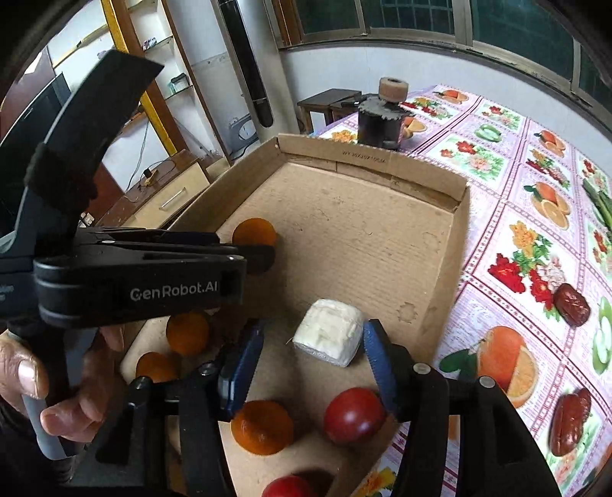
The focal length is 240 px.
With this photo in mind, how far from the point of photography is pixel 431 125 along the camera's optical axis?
0.292 metres

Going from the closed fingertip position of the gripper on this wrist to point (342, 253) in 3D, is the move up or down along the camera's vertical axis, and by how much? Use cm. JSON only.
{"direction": "up", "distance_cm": 4.4}

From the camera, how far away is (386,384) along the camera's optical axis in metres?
0.080

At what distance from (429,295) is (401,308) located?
24 millimetres

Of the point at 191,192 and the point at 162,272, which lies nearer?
the point at 162,272

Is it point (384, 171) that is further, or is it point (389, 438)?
point (384, 171)

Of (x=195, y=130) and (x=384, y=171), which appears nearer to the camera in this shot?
(x=384, y=171)

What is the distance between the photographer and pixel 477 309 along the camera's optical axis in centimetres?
13.7

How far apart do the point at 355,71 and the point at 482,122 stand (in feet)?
4.350

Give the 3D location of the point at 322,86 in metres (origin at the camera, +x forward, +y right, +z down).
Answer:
(1.433, 0.079, -1.354)

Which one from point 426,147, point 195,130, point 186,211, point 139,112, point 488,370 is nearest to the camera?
point 488,370

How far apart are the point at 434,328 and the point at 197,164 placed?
1699 mm

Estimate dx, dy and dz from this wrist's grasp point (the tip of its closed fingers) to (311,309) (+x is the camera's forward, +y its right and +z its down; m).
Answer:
(-0.001, -0.002, -0.011)

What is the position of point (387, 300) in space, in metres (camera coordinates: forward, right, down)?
(0.151, 0.050, 0.025)

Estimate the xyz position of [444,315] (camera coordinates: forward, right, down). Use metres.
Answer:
(0.111, 0.071, 0.028)

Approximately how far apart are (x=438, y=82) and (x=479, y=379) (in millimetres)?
1413

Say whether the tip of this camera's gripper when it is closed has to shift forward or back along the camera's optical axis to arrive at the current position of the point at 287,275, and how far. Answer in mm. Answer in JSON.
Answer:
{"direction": "forward", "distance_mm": 44}

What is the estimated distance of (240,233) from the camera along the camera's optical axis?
0.555ft

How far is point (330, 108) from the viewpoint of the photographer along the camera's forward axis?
1.123 metres

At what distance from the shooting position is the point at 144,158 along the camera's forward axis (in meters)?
1.402

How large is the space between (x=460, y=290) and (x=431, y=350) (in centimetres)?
7.2

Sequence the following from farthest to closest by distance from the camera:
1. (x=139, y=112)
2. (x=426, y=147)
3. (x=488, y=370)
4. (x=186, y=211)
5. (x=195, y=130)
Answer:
(x=195, y=130), (x=139, y=112), (x=426, y=147), (x=186, y=211), (x=488, y=370)

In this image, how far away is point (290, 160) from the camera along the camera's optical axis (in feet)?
0.835

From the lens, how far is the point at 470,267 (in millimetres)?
157

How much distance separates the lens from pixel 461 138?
0.863 feet

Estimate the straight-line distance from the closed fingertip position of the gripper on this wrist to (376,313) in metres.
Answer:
0.045

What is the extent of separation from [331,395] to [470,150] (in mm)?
334
